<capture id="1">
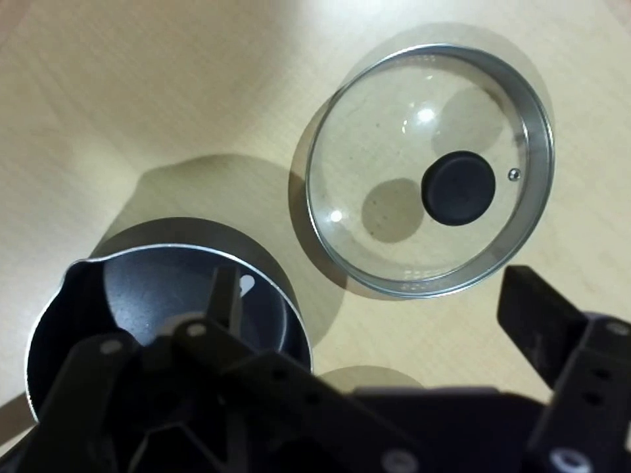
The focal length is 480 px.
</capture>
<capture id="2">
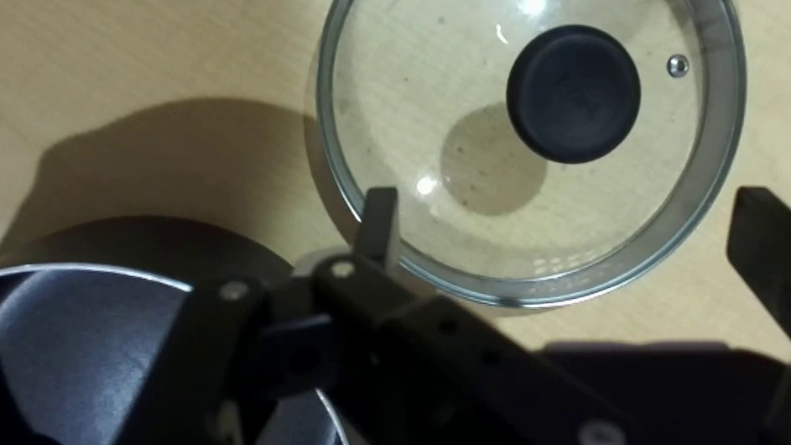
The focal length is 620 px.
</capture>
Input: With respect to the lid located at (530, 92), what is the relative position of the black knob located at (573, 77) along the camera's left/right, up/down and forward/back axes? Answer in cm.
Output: right: 1.8 cm / up: 0.6 cm / forward: 0.1 cm
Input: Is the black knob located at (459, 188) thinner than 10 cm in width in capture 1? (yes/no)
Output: yes
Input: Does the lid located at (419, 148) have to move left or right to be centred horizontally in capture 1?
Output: left
